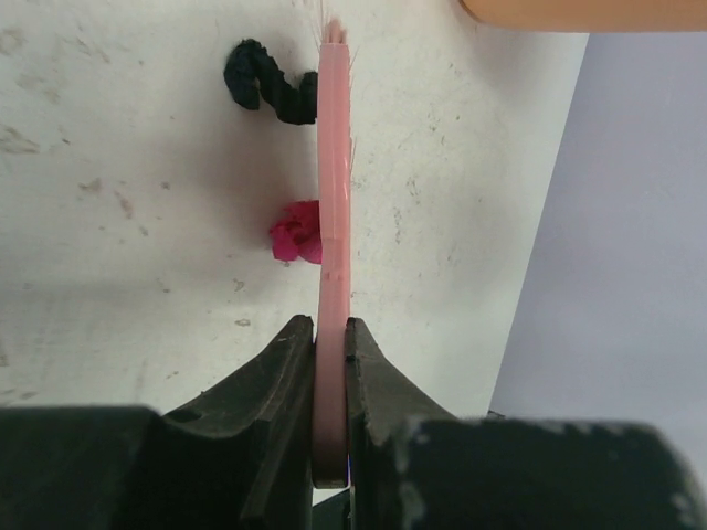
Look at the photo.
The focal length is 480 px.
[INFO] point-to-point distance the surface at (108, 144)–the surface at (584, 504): 208 mm.
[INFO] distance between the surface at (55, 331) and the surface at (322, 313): 125 mm.
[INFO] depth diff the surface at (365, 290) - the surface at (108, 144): 173 mm.
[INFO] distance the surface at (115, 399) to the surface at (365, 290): 193 mm.
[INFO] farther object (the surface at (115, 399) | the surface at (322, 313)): The surface at (115, 399).
